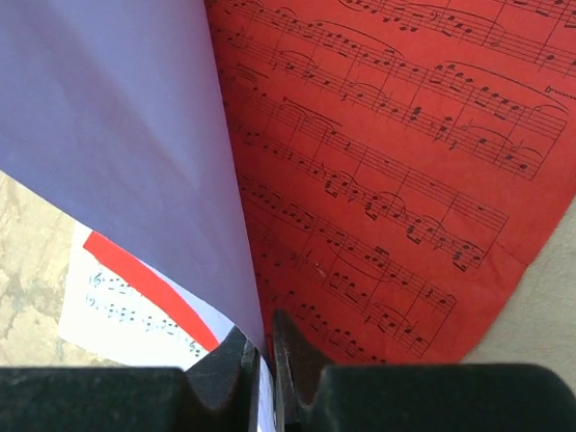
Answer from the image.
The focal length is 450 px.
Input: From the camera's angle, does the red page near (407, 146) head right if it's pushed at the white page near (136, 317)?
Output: no
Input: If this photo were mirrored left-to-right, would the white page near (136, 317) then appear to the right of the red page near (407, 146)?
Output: yes
